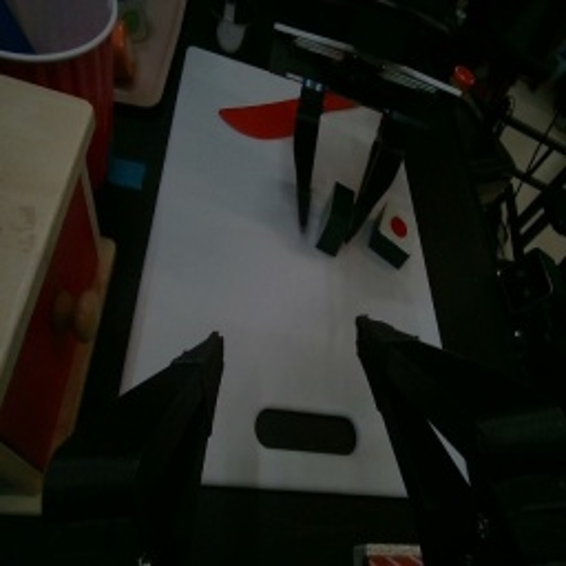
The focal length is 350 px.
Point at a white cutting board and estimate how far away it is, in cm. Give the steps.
Location: (228, 255)
Edges: (146, 255), (433, 312)
Size in pixels = √((433 − 146)² + (312 − 255)²) = 293 px
True size ≈ 28.0 cm
Depth = focal length × true size ÷ size in pixels = 350 × 28.0 ÷ 293 = 33.4 cm
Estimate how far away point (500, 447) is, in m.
0.072
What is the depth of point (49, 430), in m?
0.208
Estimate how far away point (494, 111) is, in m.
1.028
